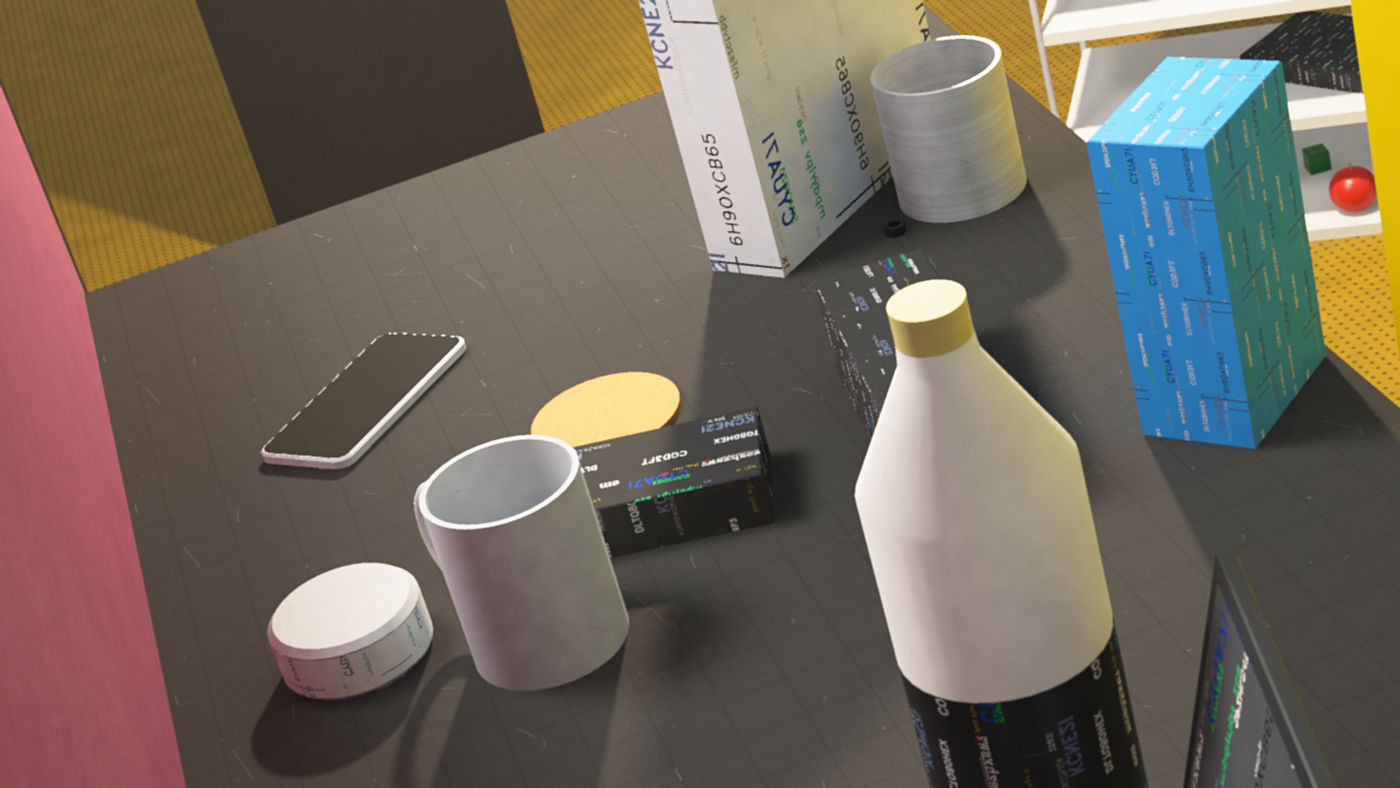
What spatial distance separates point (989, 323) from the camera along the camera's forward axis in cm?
162.7

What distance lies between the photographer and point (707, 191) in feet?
5.702

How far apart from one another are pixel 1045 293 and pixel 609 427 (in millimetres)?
275

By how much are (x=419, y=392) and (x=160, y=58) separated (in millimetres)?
3576

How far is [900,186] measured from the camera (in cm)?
176.5

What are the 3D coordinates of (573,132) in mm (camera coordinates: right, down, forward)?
(-94, -195, 2025)

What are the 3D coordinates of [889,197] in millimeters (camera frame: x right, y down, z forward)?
(126, -130, 1804)

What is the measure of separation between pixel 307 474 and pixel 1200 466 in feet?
1.830

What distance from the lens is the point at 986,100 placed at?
1718mm

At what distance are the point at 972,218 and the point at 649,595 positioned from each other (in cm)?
41.3

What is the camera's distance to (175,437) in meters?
1.759

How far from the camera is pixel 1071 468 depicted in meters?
1.035

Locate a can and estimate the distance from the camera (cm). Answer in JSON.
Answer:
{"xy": [350, 632], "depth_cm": 144.0}

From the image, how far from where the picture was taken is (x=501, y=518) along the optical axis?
1.455 metres

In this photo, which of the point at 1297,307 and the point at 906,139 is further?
the point at 906,139

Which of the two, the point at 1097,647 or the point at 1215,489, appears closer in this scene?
the point at 1097,647

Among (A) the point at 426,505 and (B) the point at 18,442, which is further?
(A) the point at 426,505

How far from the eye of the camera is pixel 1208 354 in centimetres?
142.4

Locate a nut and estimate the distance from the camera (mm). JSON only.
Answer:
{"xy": [895, 228], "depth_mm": 1748}
